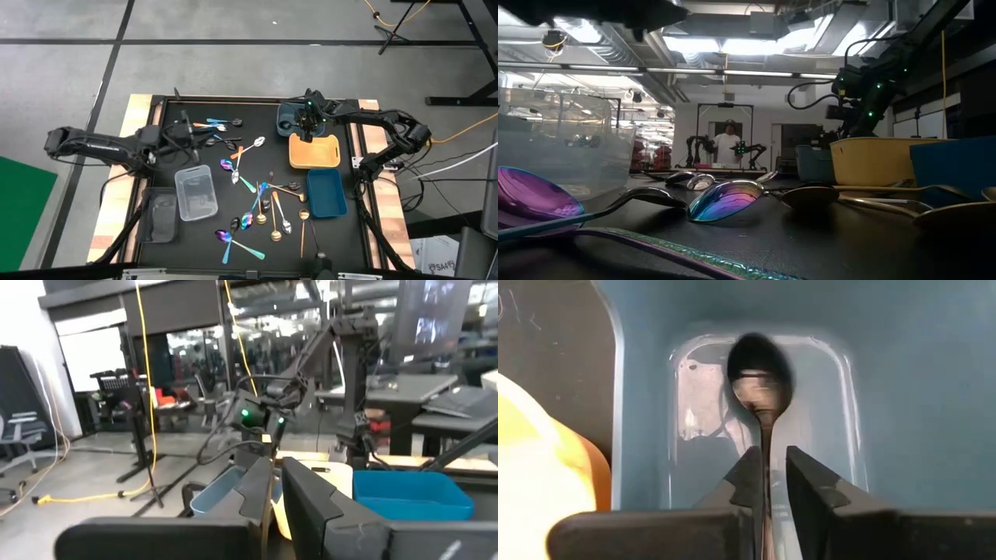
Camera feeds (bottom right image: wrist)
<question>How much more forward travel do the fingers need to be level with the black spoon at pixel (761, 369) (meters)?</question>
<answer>0.035 m</answer>
